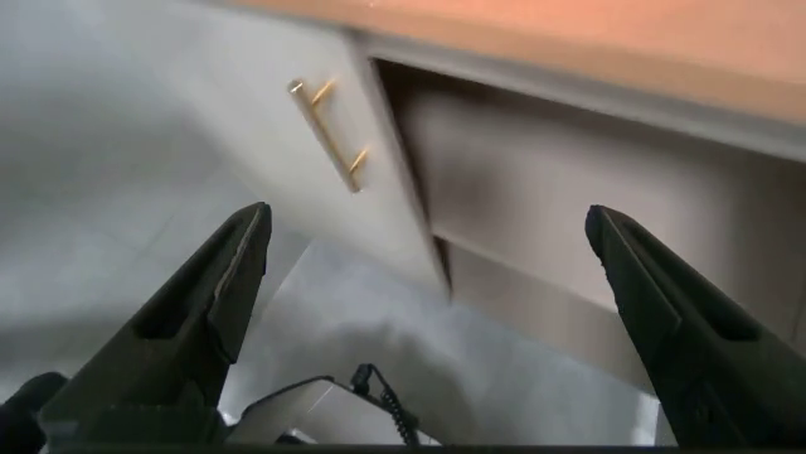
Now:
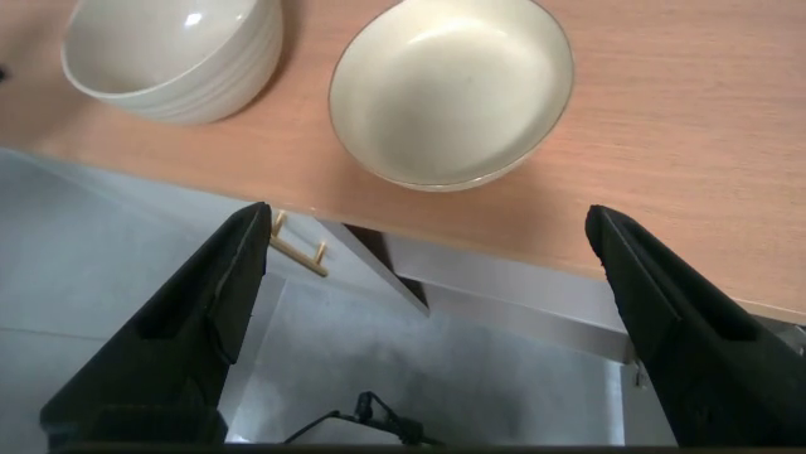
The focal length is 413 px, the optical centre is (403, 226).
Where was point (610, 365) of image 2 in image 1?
[644, 401]
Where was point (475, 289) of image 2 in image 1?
[516, 262]
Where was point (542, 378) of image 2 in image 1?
[560, 402]
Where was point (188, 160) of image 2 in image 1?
out of view
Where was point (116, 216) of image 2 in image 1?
[163, 106]
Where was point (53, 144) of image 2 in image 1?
out of view
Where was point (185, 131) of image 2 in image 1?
out of view
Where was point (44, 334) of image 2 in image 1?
[63, 203]
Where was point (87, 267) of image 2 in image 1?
[122, 149]
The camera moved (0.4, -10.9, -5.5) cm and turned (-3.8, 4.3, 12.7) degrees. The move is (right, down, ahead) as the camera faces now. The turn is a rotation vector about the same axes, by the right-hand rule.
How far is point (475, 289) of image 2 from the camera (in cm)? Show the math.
Match in image 1: (516, 262)
Lens distortion: small
Without the rotation = (516, 262) rotated by (3.8, -4.3, -12.7) degrees = (485, 213)
Shift in y = 213 - 289 = -76 px
Pixels from centre = 213 - 226 = -13 px
Depth = (focal length * move down - pixels from centre * move ahead) / shift = (413 * (-10.9) - (-13) * (-5.5)) / (-76) = (-4501.7 - 71.5) / (-76) = -4573.2 / (-76) = 60.2 cm
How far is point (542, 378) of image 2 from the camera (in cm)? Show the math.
Match in image 1: (560, 402)
Lens distortion: small
Without the rotation = (560, 402) rotated by (3.8, -4.3, -12.7) degrees = (552, 333)
Shift in y = 333 - 378 = -45 px
Pixels from centre = 333 - 226 = 107 px
Depth = (focal length * move down - pixels from centre * move ahead) / shift = (413 * (-10.9) - 107 * (-5.5)) / (-45) = (-4501.7 - (-588.5)) / (-45) = -3913.2 / (-45) = 87.0 cm
